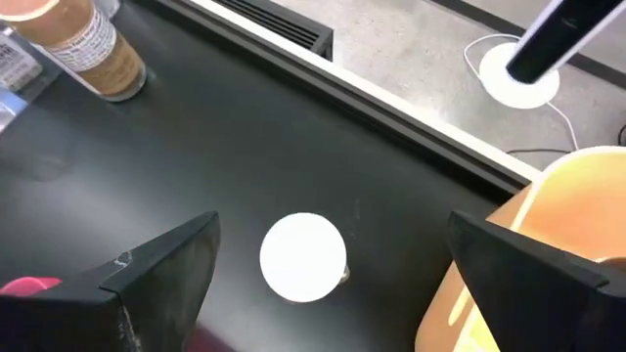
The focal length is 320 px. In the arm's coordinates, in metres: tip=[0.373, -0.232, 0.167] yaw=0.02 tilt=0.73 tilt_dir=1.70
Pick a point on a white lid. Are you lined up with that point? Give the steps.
White lid: at (304, 256)
Going straight down, the gripper lands at: (344, 250)
Error right in the image ~ -0.020 m
Error up in the image ~ -0.003 m
Image right, in the arm's axes = (cos(yaw), sin(yaw)) = (cos(0.02), sin(0.02)) = (1.000, 0.020)
Image up, in the arm's axes = (-sin(yaw), cos(yaw)) = (-0.020, 1.000)
Move = error right * image right + error up * image up = -0.020 * (1.000, 0.020) + (-0.003) * (-0.020, 1.000) = (-0.020, -0.003) m
Target = tip + move = (0.373, -0.232) + (-0.020, -0.003) = (0.353, -0.235) m
Length of the move = sqrt((-0.020)**2 + (-0.003)**2) = 0.02022 m
Lined up (within 0.02 m)? 0.02022 >= 0.02, so no
